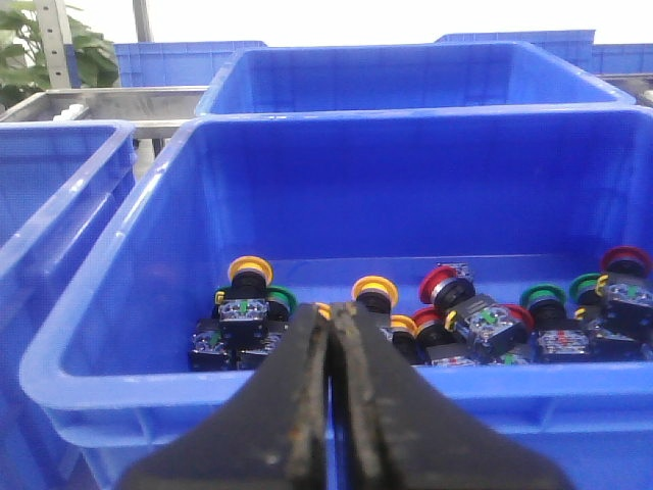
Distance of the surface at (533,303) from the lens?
43.1 cm
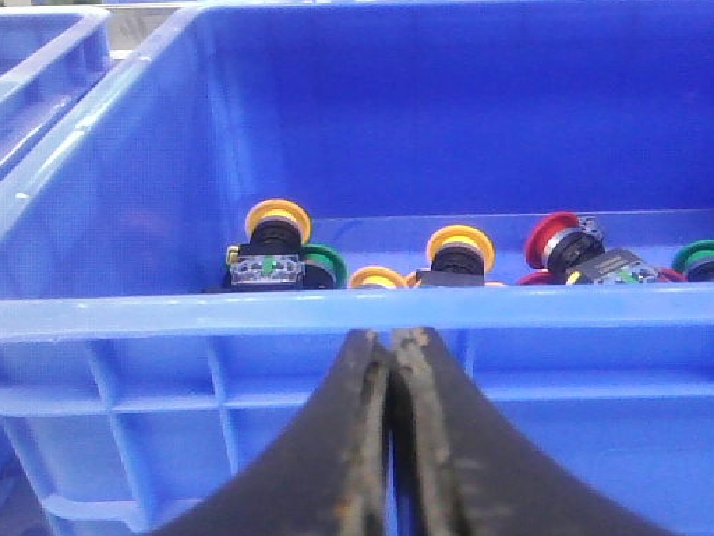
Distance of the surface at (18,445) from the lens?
20.0 cm
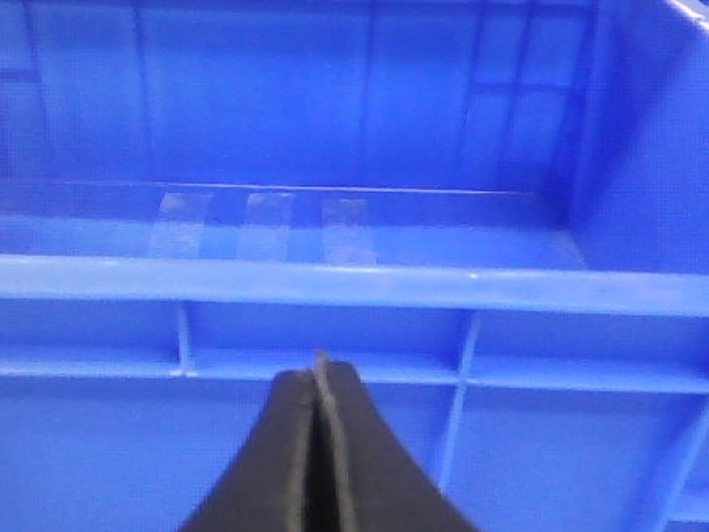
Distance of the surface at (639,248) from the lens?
38.4 cm
